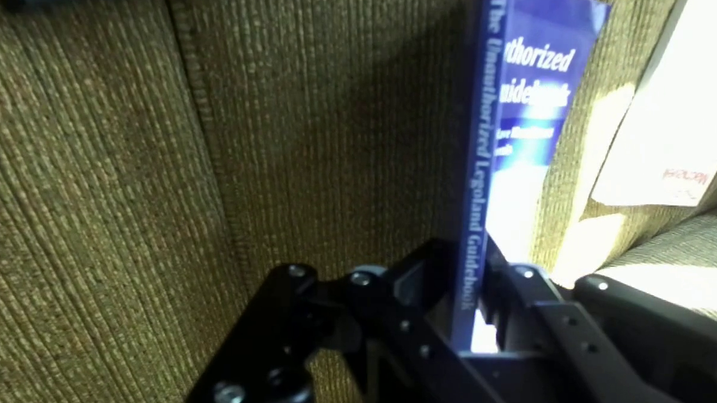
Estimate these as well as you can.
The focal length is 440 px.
<question>depth from camera for the blue book at pixel (486,128)</question>
<answer>The blue book at pixel (486,128) sits about 120 mm away.</answer>
<question>How far is point (636,101) from where the picture was taken?</question>
<answer>I'd estimate 260 mm.</answer>
<question>Looking at this photo, what's the depth of point (375,152)?</question>
<answer>203 mm.</answer>
